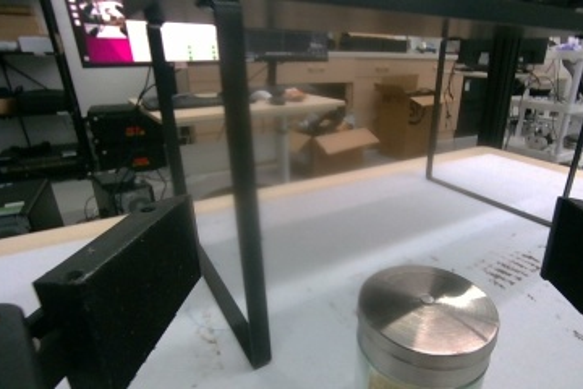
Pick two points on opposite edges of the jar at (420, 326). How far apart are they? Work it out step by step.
Real span ≈ 4.7 cm
Edge pixels: (358, 326), (499, 326)
Span in the image = 499 - 358 = 141 px
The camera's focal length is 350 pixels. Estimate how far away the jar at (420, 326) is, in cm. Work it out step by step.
Depth = focal length × real span / span in the image = 350 × 4.7 / 141 = 11.7 cm
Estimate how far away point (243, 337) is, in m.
0.24
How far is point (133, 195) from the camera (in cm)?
139.3
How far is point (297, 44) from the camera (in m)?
1.77
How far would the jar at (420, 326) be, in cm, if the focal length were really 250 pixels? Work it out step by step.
Depth = focal length × real span / span in the image = 250 × 4.7 / 141 = 8.3 cm
